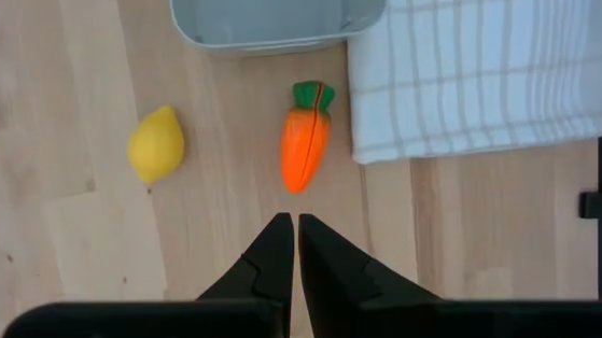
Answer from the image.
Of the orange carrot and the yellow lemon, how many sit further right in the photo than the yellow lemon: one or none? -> one
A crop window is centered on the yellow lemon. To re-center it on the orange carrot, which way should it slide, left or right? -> right
